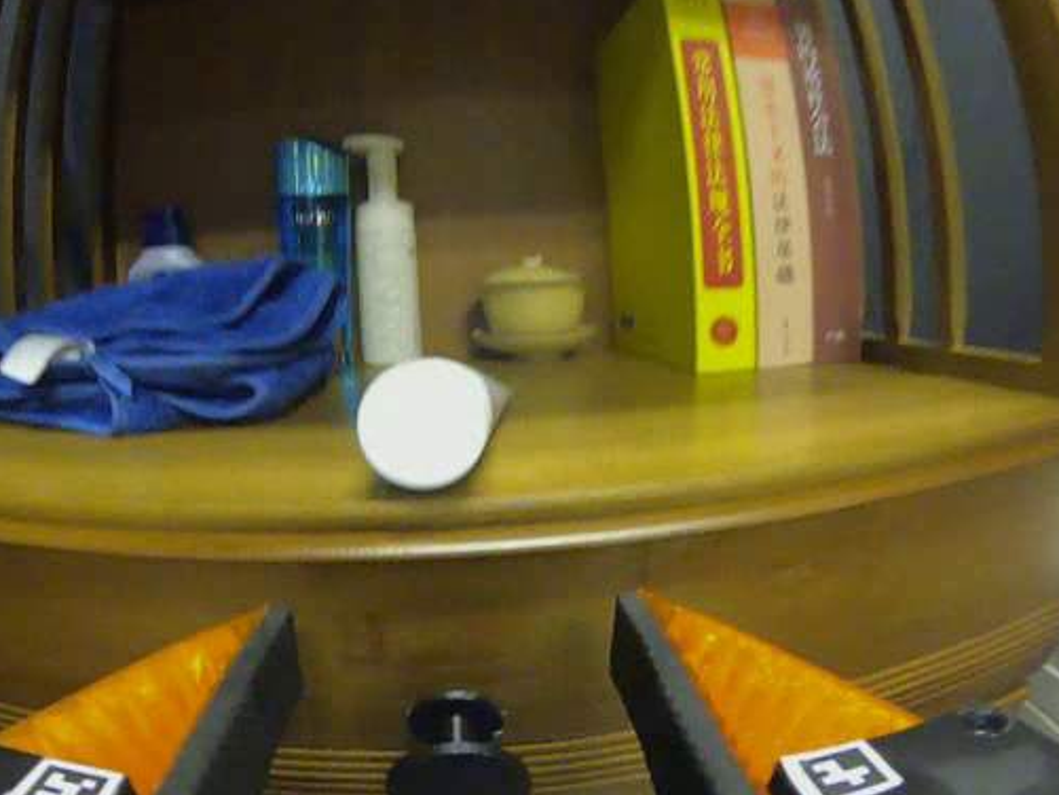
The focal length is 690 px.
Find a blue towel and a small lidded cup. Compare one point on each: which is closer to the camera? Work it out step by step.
Blue towel: pixel (159, 349), depth ≈ 28.8 cm
Small lidded cup: pixel (535, 301), depth ≈ 46.7 cm
Comparison: 28.8 < 46.7
Answer: blue towel
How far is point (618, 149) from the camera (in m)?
0.496
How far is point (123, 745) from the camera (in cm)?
8.2
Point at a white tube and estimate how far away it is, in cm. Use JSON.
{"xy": [428, 421], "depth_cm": 20.0}
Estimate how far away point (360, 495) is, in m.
0.203
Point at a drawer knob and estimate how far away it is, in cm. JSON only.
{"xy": [457, 755], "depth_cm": 13.8}
